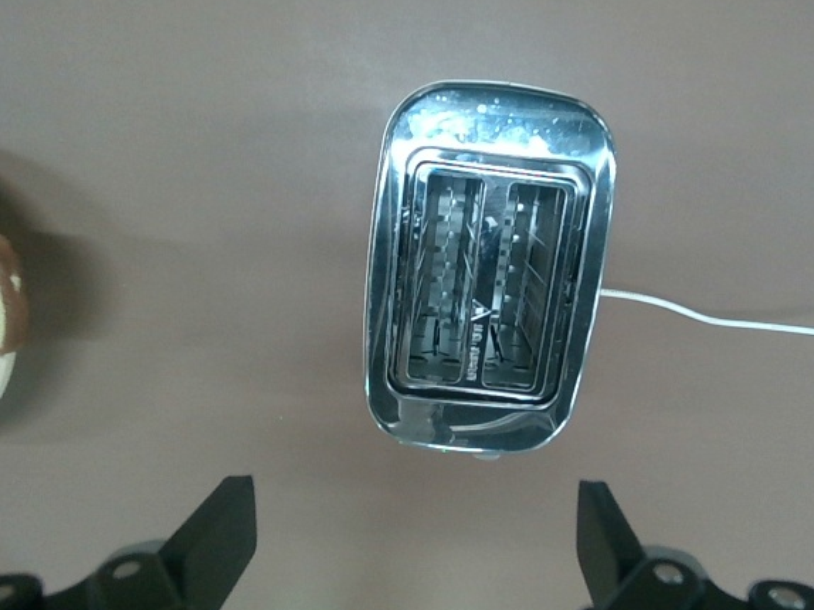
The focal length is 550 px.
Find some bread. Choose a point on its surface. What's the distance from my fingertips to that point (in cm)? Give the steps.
Where the fingertips would meet: at (421, 493), depth: about 16.4 cm
Bread: at (14, 305), depth: about 48.5 cm
Ahead = object depth - fingertip depth = 48.5 - 16.4 = 32.1 cm
Right of the fingertips: about -38.4 cm
Down from the fingertips: about -4.8 cm
Straight-line distance = sqrt(ahead^2 + right^2 + down^2) = sqrt(32.1^2 + (-38.4)^2 + (-4.8)^2) = 50.3 cm
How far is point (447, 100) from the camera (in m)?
0.34
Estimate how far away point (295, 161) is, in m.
0.52
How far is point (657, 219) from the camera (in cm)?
53.7
